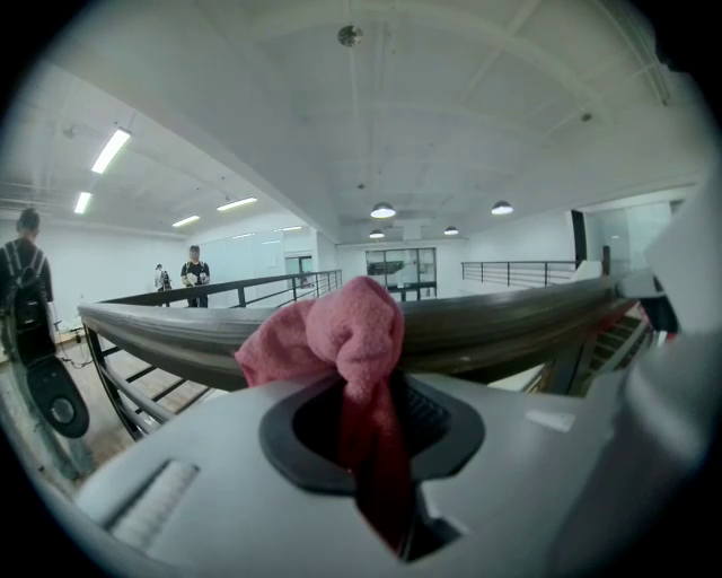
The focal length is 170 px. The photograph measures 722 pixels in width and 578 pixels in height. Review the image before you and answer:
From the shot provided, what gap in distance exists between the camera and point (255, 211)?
460.2cm

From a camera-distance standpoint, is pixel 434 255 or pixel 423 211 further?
pixel 434 255

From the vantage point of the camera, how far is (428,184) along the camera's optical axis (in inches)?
178.38

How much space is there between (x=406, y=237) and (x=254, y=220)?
512.8 cm

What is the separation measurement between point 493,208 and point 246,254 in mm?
6890

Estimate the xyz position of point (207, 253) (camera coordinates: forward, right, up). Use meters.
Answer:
(4.520, -5.256, 0.878)

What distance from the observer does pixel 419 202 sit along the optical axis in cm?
568.6

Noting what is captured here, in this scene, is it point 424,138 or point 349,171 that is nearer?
point 424,138

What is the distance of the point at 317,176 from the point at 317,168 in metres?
0.199

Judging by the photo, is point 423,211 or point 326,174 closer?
point 326,174

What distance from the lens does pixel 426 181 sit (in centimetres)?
436.2

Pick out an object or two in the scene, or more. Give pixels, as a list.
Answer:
- handrail (508, 322)
- cloth (337, 333)

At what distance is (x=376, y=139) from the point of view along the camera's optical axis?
2823 mm

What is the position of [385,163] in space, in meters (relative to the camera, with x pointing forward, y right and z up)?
(3.635, 0.571, 2.839)

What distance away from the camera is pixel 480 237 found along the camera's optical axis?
19.699 ft

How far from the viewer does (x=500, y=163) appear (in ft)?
9.852

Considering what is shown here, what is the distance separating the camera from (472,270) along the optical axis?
667.4cm

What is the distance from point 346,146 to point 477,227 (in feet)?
18.279
